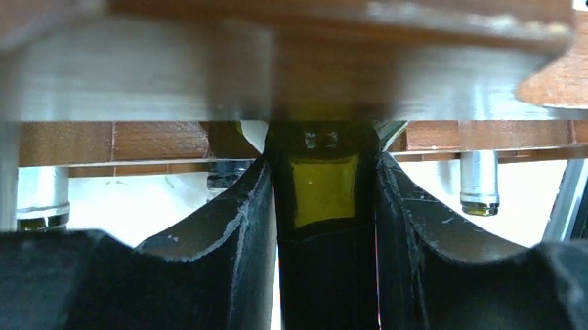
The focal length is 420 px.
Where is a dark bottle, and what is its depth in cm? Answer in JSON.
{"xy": [319, 153], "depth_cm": 11.3}
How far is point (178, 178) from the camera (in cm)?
25.8
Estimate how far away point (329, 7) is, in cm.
4.5
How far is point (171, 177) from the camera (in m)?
0.257
